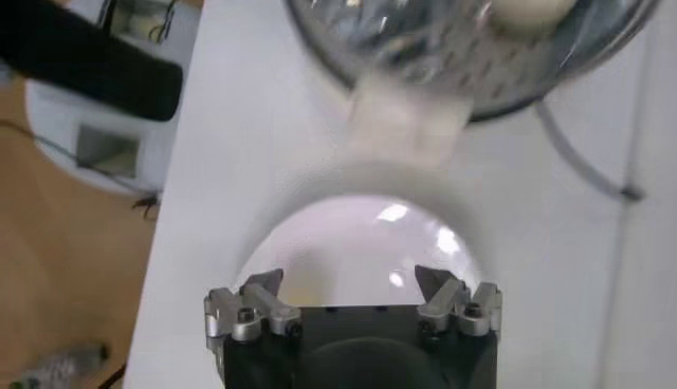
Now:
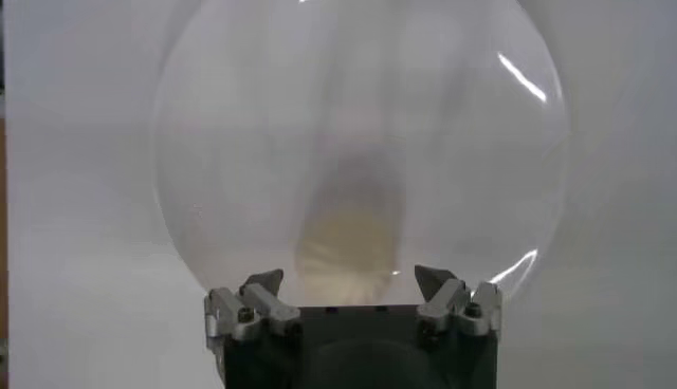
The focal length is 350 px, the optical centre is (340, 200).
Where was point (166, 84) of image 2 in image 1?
[247, 268]
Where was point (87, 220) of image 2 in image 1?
[180, 337]
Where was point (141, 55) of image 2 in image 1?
[233, 241]
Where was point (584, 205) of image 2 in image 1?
[505, 374]
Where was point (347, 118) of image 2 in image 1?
[352, 297]
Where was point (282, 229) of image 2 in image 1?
hidden
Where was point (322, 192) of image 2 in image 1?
hidden
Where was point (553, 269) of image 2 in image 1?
out of view
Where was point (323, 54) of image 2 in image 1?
[343, 256]
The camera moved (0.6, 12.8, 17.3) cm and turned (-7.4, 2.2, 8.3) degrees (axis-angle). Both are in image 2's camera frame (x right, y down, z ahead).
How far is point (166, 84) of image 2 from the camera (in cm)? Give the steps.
Match in image 1: (247, 268)
Lens distortion: small
Without the rotation = (247, 268) rotated by (7.4, -2.2, -8.3) degrees = (242, 236)
Shift in y = 236 − 84 = 152 px
Pixels from centre = 236 − 200 = 36 px
Depth = (focal length × move down − pixels from centre × move ahead) / shift = (350 × 12.8 − 36 × 17.3) / 152 = (4480 − 622.8) / 152 = 3857.2 / 152 = 25.4 cm
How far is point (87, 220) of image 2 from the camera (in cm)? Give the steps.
Match in image 1: (180, 337)
Lens distortion: small
Without the rotation = (180, 337) rotated by (7.4, -2.2, -8.3) degrees = (189, 311)
Shift in x = 189 − 87 = 102 px
Pixels from centre = 189 − 340 = -151 px
Depth = (focal length × move right − pixels from centre × move ahead) / shift = (350 × 0.6 − (-151) × 17.3) / 102 = (210 − (-2612.3)) / 102 = 2822.3 / 102 = 27.7 cm
